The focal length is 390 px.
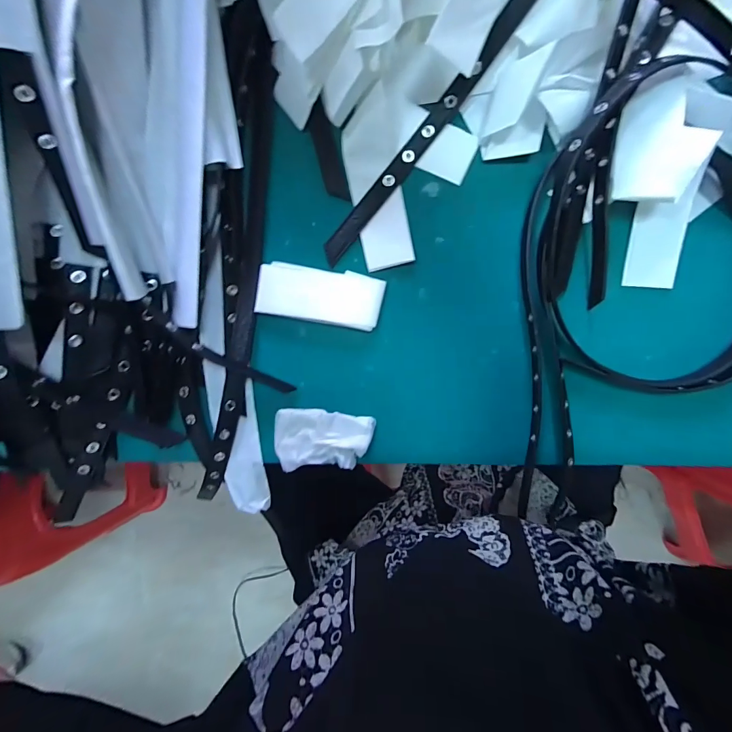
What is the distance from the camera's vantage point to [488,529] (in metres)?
0.280

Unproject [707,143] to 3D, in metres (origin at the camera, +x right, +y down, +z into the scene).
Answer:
(0.279, -0.182, 0.317)

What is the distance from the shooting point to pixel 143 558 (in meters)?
1.292

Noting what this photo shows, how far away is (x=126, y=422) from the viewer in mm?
403

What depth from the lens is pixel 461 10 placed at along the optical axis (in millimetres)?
296

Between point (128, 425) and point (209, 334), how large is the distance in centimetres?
13.1

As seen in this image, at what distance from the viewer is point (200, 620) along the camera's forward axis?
1.399 m

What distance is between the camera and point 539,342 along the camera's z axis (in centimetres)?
38.2

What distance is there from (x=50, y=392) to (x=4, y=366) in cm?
5.4

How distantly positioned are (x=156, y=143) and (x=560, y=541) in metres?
0.443

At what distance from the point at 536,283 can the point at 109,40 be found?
1.369ft

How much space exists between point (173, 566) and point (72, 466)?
3.819ft

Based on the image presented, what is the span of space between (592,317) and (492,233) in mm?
132

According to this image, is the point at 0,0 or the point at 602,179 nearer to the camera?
the point at 0,0

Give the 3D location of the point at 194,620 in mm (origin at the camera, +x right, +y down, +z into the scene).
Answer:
(-615, 913, 1395)

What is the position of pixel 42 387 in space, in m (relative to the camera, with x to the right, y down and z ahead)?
(-0.291, 0.020, 0.350)

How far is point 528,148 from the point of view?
359 millimetres

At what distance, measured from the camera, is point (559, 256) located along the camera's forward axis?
0.362 metres

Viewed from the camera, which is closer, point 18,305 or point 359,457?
point 18,305

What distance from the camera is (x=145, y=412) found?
39.5cm
